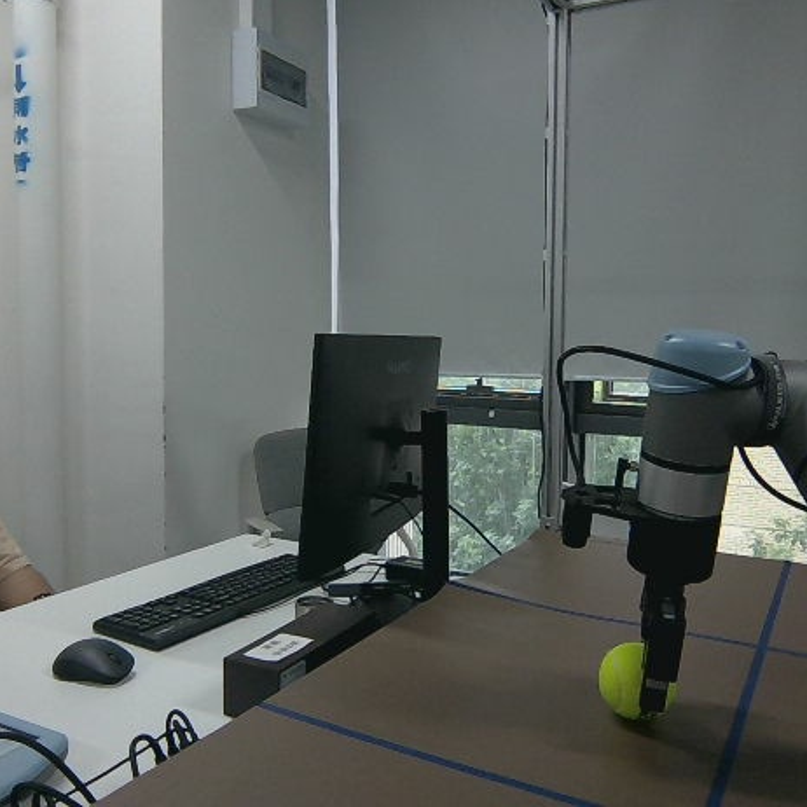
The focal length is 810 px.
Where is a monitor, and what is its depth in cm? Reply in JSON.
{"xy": [376, 444], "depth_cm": 118.9}
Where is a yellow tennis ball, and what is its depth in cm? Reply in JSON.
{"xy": [620, 668], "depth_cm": 73.3}
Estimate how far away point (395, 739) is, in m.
0.699
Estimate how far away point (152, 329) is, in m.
2.285
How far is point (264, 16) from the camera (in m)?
2.536
